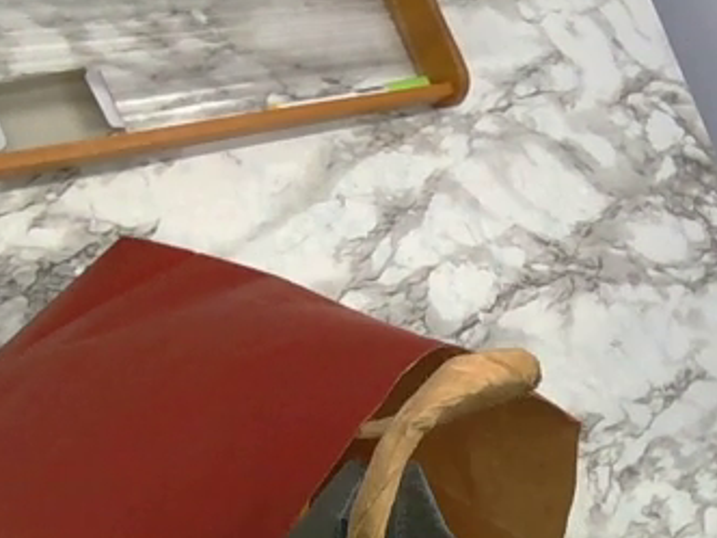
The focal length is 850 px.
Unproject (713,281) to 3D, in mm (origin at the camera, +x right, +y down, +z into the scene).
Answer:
(332, 12, 773)

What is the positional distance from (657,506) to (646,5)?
51.6cm

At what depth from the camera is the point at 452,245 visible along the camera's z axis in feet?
2.06

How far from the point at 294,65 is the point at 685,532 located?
1.526 feet

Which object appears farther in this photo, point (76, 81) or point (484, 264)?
point (484, 264)

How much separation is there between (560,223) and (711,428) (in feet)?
0.73

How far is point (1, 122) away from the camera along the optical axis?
481 mm

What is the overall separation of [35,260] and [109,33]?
160 millimetres

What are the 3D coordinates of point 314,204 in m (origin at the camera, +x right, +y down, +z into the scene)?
(-0.029, -0.042, 0.581)

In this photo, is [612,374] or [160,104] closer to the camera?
[160,104]

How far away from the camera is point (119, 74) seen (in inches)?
21.45

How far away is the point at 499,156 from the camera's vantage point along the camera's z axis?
2.256 ft

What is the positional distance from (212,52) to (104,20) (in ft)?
0.23

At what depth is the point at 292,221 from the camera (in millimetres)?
568

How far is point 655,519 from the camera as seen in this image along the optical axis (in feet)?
2.07

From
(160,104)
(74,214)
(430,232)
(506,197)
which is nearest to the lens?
(74,214)

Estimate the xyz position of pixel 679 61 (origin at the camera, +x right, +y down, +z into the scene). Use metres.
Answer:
(0.330, -0.212, 0.877)

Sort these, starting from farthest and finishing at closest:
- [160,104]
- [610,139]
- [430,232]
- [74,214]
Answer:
[610,139] → [430,232] → [160,104] → [74,214]

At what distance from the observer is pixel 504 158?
690mm

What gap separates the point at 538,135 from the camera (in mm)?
720

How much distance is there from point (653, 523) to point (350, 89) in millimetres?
401

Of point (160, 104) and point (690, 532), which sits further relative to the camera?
point (690, 532)

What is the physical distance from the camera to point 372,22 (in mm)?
668
